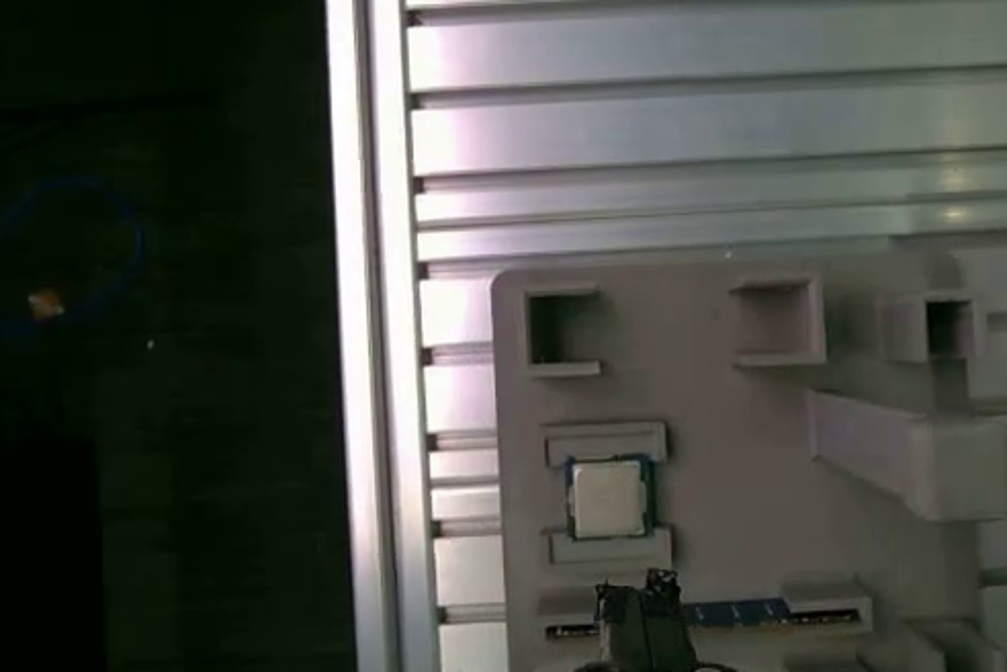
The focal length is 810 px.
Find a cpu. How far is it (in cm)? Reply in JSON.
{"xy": [608, 498], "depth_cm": 35.6}
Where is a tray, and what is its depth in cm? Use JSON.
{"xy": [758, 437], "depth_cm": 37.2}
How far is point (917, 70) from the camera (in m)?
0.386
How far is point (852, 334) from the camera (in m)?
0.375
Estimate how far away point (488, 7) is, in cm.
38.4
